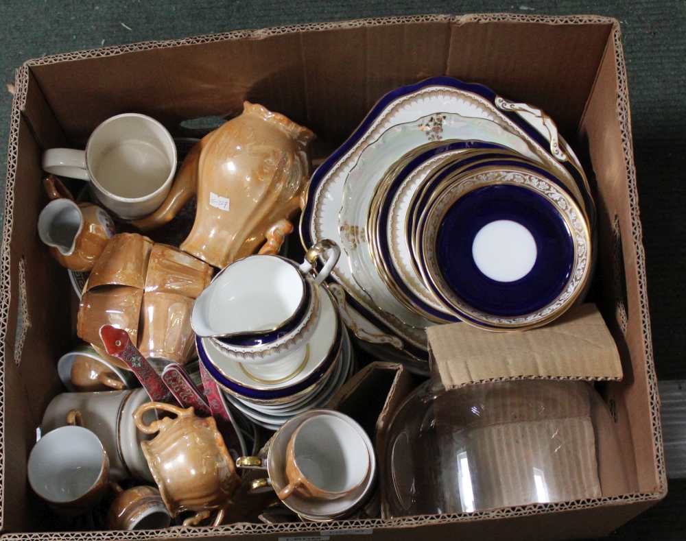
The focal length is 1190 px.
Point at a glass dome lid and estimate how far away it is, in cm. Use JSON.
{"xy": [494, 446], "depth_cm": 98.1}
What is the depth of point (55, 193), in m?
1.028
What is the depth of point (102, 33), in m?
1.284
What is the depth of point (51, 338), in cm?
104.9
